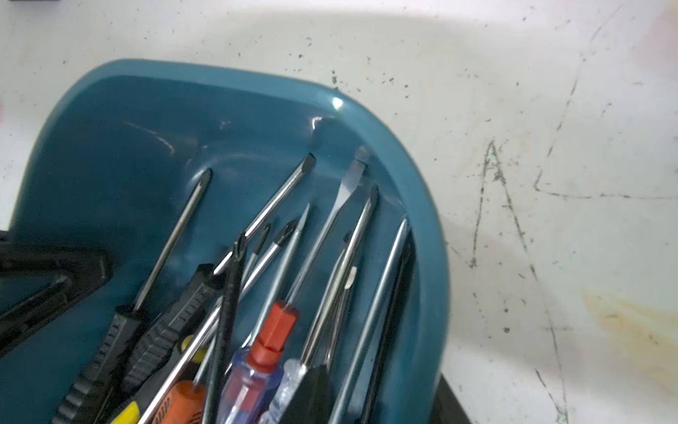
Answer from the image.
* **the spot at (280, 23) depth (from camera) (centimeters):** 17.6
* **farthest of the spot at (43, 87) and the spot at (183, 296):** spot at (43, 87)
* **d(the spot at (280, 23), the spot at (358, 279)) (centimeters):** 13.2
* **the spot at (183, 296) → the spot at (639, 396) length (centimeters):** 18.8
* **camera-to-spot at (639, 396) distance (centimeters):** 10.7
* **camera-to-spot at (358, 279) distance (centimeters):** 14.6
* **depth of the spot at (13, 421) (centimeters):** 15.9
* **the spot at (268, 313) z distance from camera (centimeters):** 15.4
